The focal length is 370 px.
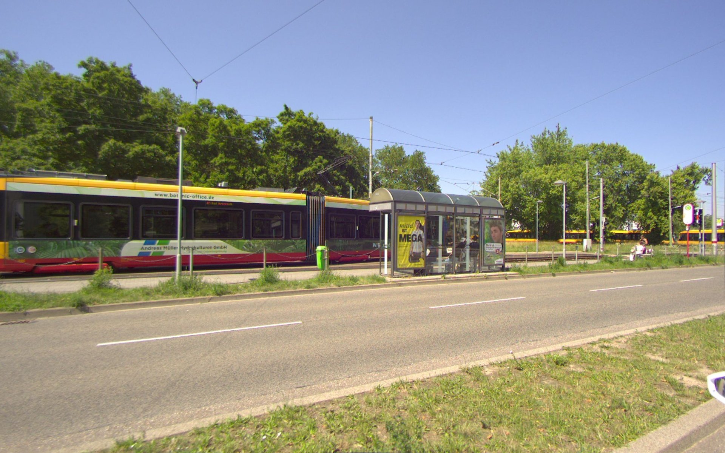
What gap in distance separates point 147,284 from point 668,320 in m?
11.1

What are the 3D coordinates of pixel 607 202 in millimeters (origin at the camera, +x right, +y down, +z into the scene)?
(43062, -4643, 66037)

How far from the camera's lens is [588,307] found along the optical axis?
26.1 ft

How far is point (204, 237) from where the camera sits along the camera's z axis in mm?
15131

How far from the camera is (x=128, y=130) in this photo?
3247 centimetres

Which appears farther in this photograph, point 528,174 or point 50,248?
point 528,174

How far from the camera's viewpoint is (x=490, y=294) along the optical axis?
992 centimetres

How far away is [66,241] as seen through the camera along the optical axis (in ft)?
41.9

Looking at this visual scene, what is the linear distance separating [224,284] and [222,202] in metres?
6.71

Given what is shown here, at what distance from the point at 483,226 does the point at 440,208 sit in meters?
2.34

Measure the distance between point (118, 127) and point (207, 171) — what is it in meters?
9.00

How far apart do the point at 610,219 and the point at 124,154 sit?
74280 millimetres

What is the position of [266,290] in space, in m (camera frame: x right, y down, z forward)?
(-2.60, 1.55, 9.79)

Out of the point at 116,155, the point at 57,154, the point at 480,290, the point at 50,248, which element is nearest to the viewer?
the point at 480,290

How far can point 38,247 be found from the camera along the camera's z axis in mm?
12324

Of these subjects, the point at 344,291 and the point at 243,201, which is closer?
the point at 344,291

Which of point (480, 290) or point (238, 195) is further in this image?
point (238, 195)

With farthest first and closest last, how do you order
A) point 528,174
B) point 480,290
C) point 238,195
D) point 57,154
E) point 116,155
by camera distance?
point 528,174, point 57,154, point 116,155, point 238,195, point 480,290

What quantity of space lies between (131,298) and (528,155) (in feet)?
254

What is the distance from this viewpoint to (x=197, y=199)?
1499 cm

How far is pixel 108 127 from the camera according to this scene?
30.3 m

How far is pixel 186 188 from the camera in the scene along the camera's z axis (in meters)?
14.8

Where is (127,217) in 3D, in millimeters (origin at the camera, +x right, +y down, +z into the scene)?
(-8741, -410, 13651)
